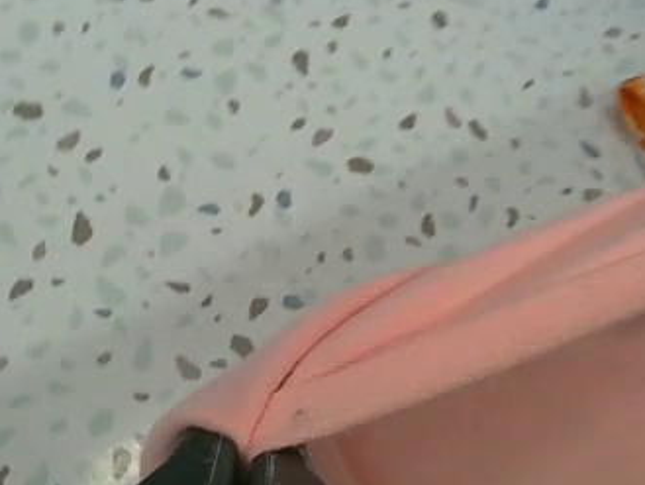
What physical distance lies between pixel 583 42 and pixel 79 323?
517 mm

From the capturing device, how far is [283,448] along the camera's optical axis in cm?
11.2

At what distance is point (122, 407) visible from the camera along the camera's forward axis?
486 millimetres

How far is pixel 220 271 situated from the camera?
1.777 feet

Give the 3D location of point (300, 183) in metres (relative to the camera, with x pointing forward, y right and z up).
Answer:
(0.588, -0.017, 0.044)

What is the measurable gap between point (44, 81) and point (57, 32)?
46 millimetres

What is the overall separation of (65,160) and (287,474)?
0.49m

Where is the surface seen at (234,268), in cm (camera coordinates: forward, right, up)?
(54.6, -6.3, -1.9)

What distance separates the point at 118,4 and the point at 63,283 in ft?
0.79

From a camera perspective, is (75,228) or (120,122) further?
(120,122)

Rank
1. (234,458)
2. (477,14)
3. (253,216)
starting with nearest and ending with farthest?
1. (234,458)
2. (253,216)
3. (477,14)

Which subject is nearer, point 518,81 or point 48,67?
point 48,67

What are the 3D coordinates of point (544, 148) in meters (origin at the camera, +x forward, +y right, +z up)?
(0.660, 0.187, 0.079)

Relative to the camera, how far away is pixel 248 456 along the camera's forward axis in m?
0.11

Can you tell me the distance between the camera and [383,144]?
0.62 m

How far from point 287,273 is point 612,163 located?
1.026 ft

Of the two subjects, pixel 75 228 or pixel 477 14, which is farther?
pixel 477 14

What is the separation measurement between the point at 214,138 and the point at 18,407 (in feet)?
0.80

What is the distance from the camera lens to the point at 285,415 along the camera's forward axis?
0.388 ft

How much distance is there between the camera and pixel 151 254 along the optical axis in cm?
53.5

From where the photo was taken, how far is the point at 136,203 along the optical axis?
548 millimetres

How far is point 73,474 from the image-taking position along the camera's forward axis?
461 mm

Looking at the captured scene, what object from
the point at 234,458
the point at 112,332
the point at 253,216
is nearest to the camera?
the point at 234,458
